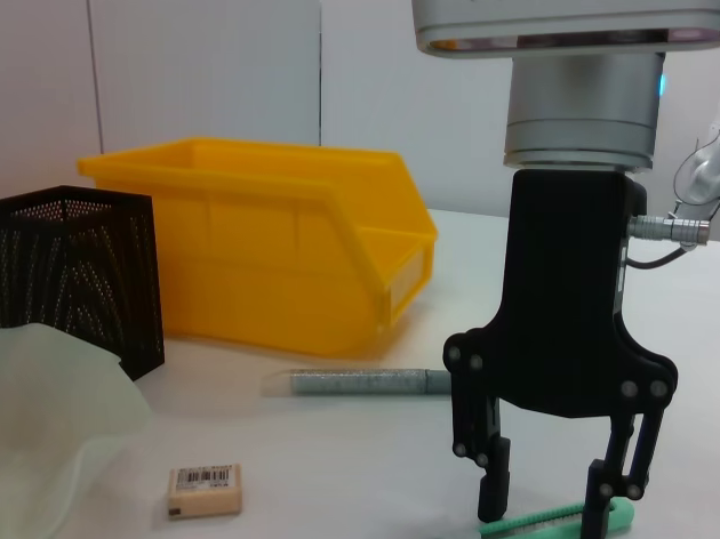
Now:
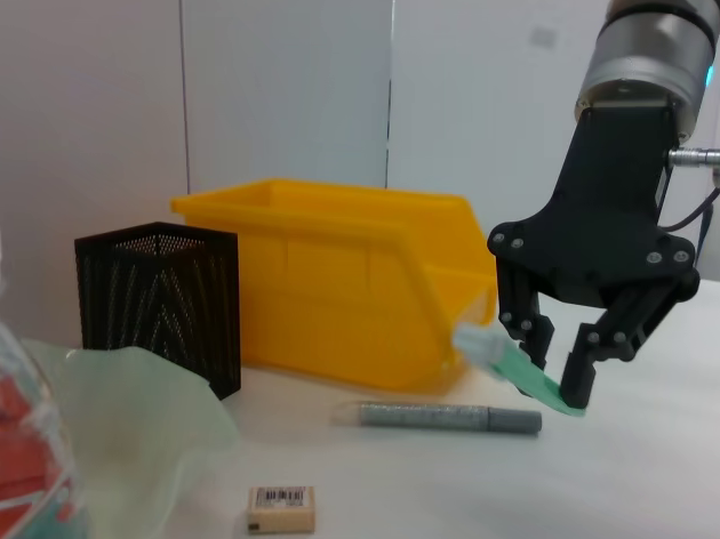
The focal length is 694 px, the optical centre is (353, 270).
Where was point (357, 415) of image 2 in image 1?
[288, 384]
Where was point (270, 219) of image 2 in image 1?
[188, 180]
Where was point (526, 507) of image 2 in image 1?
[464, 472]
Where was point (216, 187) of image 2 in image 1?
[133, 148]
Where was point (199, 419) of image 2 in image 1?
[109, 400]
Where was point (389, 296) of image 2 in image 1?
[319, 258]
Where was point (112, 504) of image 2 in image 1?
[17, 495]
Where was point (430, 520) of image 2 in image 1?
[365, 492]
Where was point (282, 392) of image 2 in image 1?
[210, 364]
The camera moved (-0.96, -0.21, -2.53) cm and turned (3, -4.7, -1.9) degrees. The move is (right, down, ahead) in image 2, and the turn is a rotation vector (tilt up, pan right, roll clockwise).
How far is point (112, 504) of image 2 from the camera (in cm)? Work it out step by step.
In image 1: (17, 495)
Lens distortion: small
Corrected for the turn = (17, 495) rotated by (-3, 4.7, 1.9) degrees = (72, 517)
Parallax in x = 72 - 112 = -40 px
Pixels from centre = 72 - 353 = -281 px
Depth = (focal length * move right - pixels from centre * move ahead) / parallax = (694 * (-0.96) - (-281) * (-2.53)) / (-40) = (-666.24 - 710.93) / (-40) = -1377.17 / (-40) = 34.4 cm
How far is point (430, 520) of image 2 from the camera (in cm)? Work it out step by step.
In image 1: (365, 492)
Lens distortion: small
Corrected for the turn = (365, 492) rotated by (-3, 4.7, 1.9) degrees = (415, 535)
Parallax in x = 415 - 430 = -15 px
Pixels from centre = 415 - 353 = 62 px
Depth = (focal length * move right - pixels from centre * move ahead) / parallax = (694 * (-0.96) - 62 * (-2.53)) / (-15) = (-666.24 - (-156.86)) / (-15) = -509.38 / (-15) = 34.0 cm
